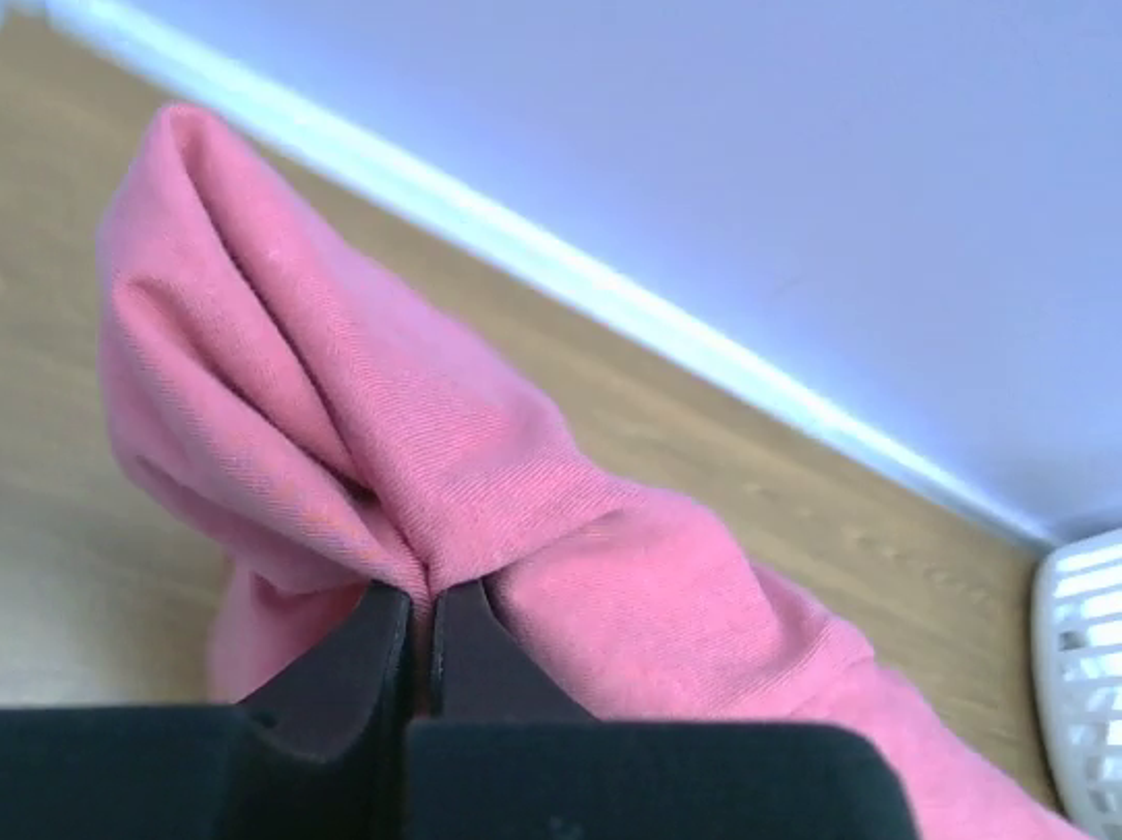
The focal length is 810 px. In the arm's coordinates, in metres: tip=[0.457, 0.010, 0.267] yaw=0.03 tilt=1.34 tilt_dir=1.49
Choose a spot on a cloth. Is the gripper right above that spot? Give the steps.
Cloth: pixel (419, 435)
Spot straight below the gripper: (430, 567)
Offset right in the picture: about -0.014 m
Offset up in the picture: about 0.011 m
Picture right, in the arm's axes = (cos(yaw), sin(yaw)) = (cos(0.03), sin(0.03)) = (1.000, 0.030)
Picture up, in the arm's axes = (-sin(yaw), cos(yaw)) = (-0.030, 1.000)
Move = offset right * picture right + offset up * picture up = -0.014 * (1.000, 0.030) + 0.011 * (-0.030, 1.000) = (-0.014, 0.011) m
Target = tip + move = (0.457, 0.010) + (-0.014, 0.011) = (0.443, 0.021) m
Distance to move = sqrt((-0.014)^2 + 0.011^2) = 0.018 m
Lined up (within 0.02 m)? 0.018 < 0.02, so yes
